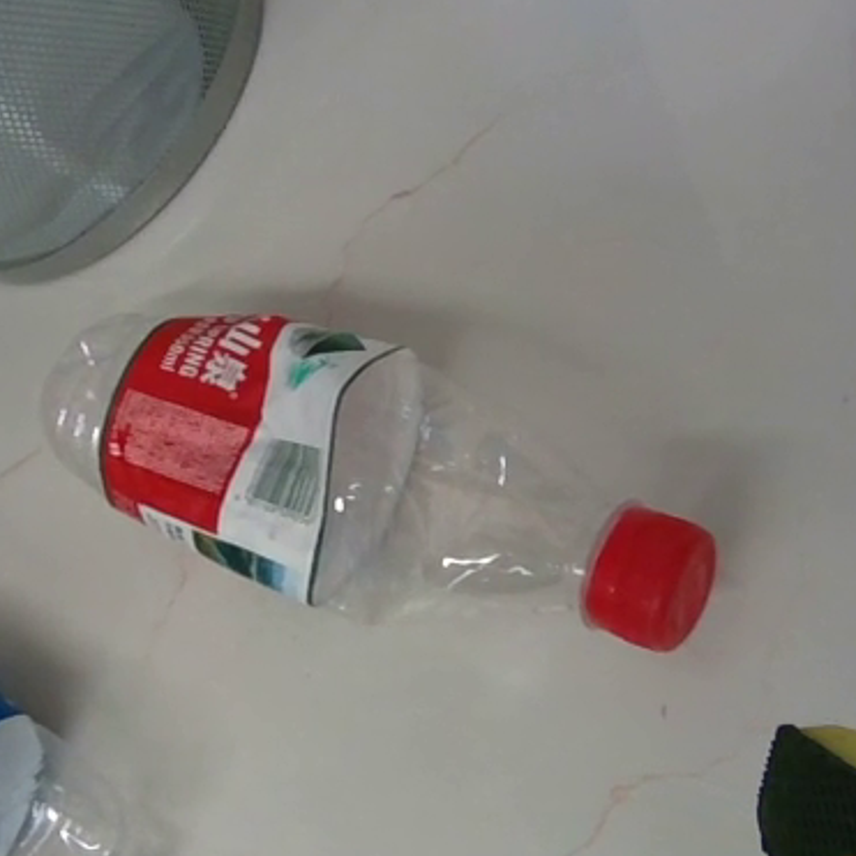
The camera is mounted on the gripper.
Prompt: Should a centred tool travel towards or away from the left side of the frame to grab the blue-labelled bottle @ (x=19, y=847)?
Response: Towards.

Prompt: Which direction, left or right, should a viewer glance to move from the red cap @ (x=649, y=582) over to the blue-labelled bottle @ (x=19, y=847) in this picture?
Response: Left.

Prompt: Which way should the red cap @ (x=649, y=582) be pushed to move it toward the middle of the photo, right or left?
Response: Left.

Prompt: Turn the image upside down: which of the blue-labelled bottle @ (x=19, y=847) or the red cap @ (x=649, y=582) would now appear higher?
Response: The blue-labelled bottle.

